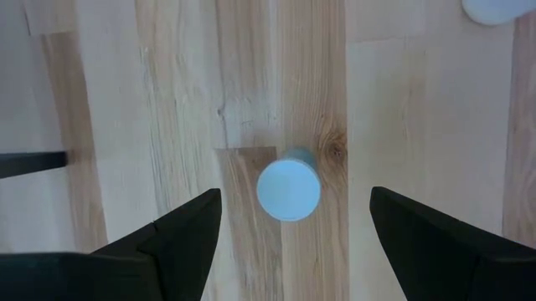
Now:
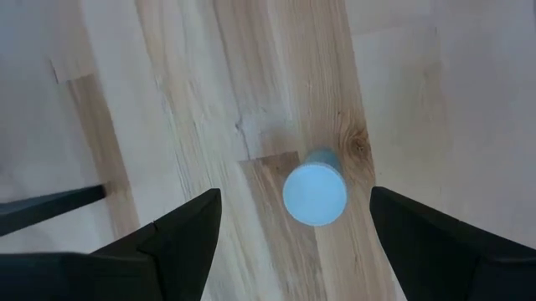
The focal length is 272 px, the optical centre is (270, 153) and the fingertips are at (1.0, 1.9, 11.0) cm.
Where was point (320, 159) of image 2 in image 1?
[298, 156]
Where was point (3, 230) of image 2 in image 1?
out of view
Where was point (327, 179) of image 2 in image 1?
[303, 176]
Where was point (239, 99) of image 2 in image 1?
[225, 84]
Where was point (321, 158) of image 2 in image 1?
[299, 156]
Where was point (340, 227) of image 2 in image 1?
[306, 226]
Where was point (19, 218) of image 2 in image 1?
out of view
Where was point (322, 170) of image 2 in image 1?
[299, 167]
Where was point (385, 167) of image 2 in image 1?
[359, 174]
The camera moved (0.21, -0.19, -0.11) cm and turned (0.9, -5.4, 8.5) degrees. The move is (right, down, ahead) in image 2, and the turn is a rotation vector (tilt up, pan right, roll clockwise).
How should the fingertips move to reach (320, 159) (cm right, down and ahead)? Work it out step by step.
Same point in image 1: (298, 156)
Lens distortion: small
Without the rotation = (298, 156) rotated by (-0.9, 5.4, -8.5) degrees = (325, 154)
Parallax in x = 325 - 320 = 5 px, too small to triangulate
Estimated depth ≈ 13.5 cm
Right of the camera = (x - centre x) * depth / focal length = (320 - 270) * 13.5 / 272 = 2.5 cm
Down from the camera = (y - centre y) * depth / focal length = (159 - 153) * 13.5 / 272 = 0.3 cm
From the fingertips = (right, down, depth) - fingertips = (2.5, 0.3, 13.5) - (1.0, 1.9, 11.0) = (1.5, -1.6, 2.5) cm
Would closing now pinch that exact spot? no
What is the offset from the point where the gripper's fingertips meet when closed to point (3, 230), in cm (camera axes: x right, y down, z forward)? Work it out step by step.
Same point in image 1: out of view, so can't triangulate
Estimated depth ≈ 14.7 cm
Right of the camera ≈ -14.6 cm
Down from the camera ≈ 4.2 cm
From the fingertips = (right, down, depth) - fingertips = (-14.6, 4.2, 14.7) - (1.0, 1.9, 11.0) = (-15.6, 2.3, 3.7) cm
Would closing now pinch that exact spot? no
